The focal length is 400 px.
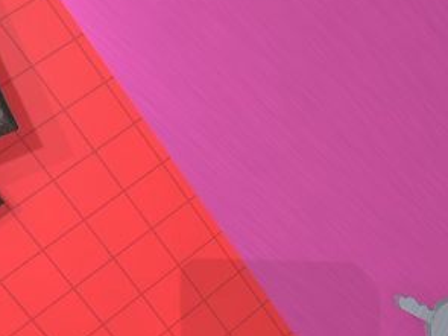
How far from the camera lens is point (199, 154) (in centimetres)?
16.0

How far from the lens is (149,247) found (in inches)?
5.99

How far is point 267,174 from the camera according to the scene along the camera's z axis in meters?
0.170

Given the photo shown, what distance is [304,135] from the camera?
17.6 cm

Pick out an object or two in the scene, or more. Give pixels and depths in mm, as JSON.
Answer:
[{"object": "key", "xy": [443, 323], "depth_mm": 195}]

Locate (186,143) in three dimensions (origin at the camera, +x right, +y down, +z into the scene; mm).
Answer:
(-15, -9, 158)

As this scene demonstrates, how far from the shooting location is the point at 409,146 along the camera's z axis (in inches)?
7.62

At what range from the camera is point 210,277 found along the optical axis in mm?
160

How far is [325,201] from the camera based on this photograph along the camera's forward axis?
17.9 centimetres

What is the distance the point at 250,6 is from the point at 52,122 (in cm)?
9.0

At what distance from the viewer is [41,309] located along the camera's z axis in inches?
5.44

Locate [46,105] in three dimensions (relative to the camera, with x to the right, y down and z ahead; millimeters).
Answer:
(-64, -22, 140)
